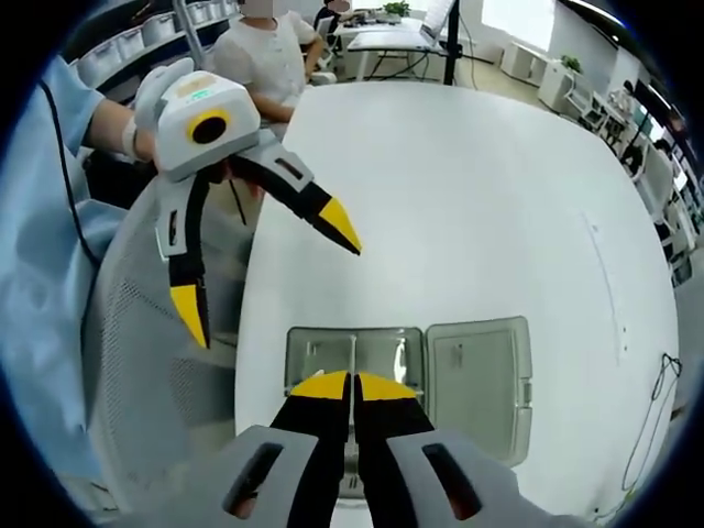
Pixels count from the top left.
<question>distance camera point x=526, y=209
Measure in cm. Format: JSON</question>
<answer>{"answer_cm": 27.4}</answer>
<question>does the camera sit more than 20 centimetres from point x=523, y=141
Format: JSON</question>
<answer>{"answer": true}</answer>
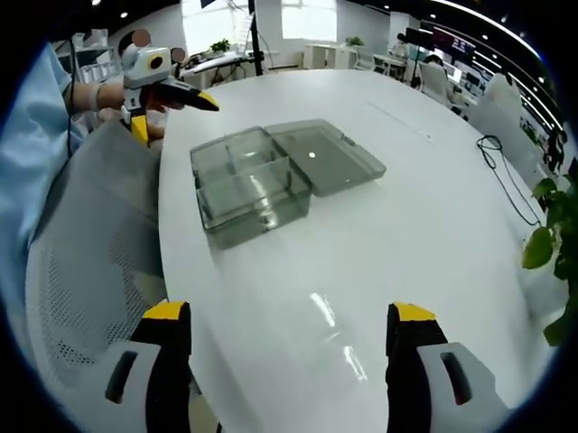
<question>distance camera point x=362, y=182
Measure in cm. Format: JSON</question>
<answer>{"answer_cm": 21.9}</answer>
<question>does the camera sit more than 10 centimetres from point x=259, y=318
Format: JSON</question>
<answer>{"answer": true}</answer>
